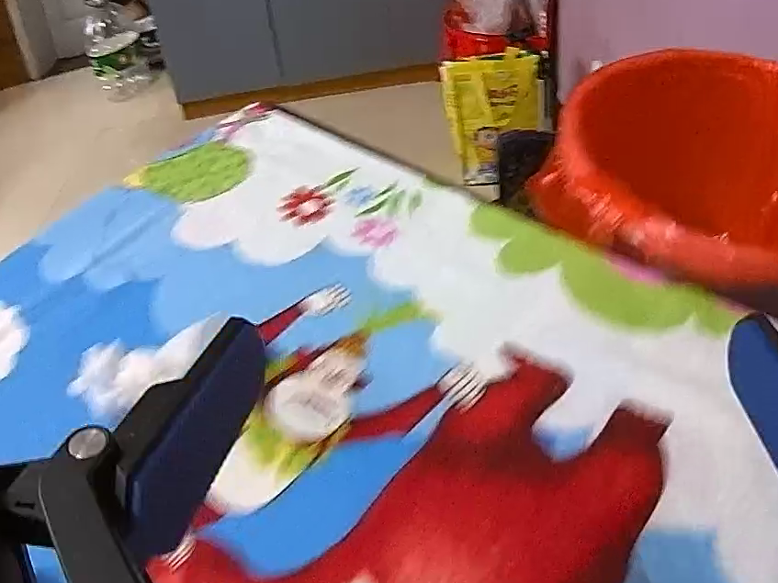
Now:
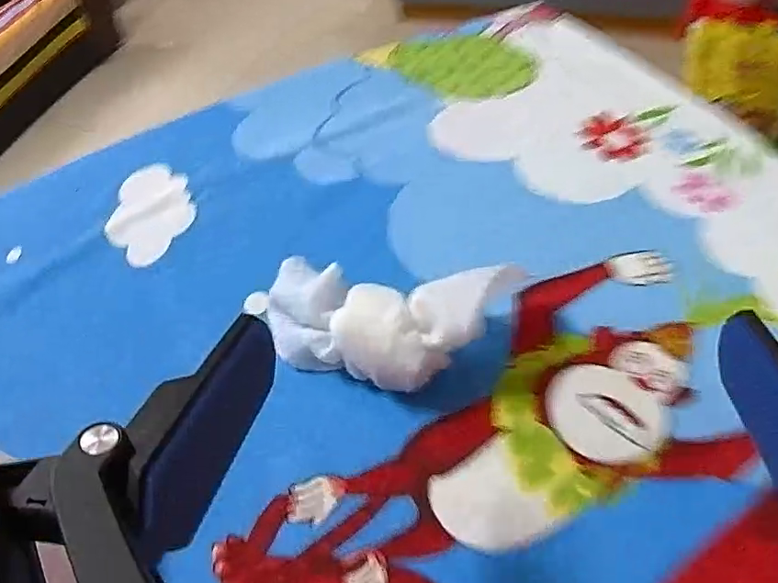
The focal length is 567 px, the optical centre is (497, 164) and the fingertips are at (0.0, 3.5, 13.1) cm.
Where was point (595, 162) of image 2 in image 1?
[293, 228]
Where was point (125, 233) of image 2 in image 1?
out of view
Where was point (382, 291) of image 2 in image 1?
[146, 352]
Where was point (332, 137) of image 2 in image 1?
[107, 254]
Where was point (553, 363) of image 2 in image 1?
[269, 379]
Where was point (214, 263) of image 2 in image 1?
[43, 366]
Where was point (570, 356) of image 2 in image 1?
[280, 373]
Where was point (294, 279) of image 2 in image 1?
[96, 359]
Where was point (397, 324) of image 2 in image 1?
[154, 371]
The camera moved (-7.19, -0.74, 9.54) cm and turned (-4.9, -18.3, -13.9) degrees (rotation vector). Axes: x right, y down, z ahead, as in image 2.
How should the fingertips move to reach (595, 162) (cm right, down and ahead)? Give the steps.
Match in image 1: (293, 228)
Lens distortion: too large to triangulate
Estimated depth ≈ 29.5 cm
Right of the camera = (x − centre x) × depth / focal length = (595 − 497) × 29.5 / 567 = 5.1 cm
Down from the camera = (y − centre y) × depth / focal length = (162 − 164) × 29.5 / 567 = -0.1 cm
From the fingertips = (right, down, depth) − fingertips = (5.1, -0.1, 29.5) − (0.0, 3.5, 13.1) = (5.1, -3.6, 16.4) cm
Between the fingers? no
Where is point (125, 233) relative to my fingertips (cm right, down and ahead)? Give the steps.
Match in image 1: out of view, so can't triangulate
Estimated depth ≈ 26.5 cm
Right of the camera ≈ -20.8 cm
Down from the camera ≈ 3.9 cm
From the fingertips = (right, down, depth) − fingertips = (-20.8, 3.9, 26.5) − (0.0, 3.5, 13.1) = (-20.8, 0.4, 13.4) cm
Between the fingers? no
